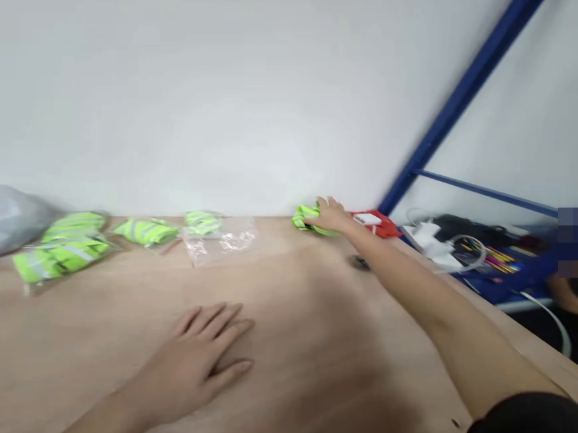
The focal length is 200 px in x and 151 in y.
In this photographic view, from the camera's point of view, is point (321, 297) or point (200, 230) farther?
point (200, 230)

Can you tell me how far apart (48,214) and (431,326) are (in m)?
0.786

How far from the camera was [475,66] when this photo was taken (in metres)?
0.493

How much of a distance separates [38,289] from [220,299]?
300mm

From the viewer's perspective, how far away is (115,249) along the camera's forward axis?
0.393 m

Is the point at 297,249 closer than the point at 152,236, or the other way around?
the point at 152,236

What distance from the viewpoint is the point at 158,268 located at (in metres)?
0.394

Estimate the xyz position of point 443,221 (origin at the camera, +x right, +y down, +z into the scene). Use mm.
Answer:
(578, 21, 864)

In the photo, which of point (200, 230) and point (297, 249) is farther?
point (297, 249)

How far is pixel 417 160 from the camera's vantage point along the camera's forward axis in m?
0.643

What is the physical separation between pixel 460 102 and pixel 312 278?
0.663 m

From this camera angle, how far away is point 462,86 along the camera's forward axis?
51.6cm

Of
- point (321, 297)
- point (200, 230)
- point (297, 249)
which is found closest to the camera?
point (321, 297)

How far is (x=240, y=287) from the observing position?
394 mm

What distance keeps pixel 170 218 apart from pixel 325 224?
424 mm

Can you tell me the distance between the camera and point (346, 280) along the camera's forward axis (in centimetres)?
47.2

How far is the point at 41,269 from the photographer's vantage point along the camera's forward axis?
306 millimetres

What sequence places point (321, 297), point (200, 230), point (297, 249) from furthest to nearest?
1. point (297, 249)
2. point (200, 230)
3. point (321, 297)

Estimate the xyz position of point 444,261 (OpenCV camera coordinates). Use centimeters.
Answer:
(41.8, 16.0, 62.9)

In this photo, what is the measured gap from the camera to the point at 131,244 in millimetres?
436

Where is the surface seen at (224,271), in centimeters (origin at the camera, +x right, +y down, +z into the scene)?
(-13.6, 15.1, 42.1)

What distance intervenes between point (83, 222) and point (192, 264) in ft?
1.060

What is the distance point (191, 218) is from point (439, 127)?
73.1 cm
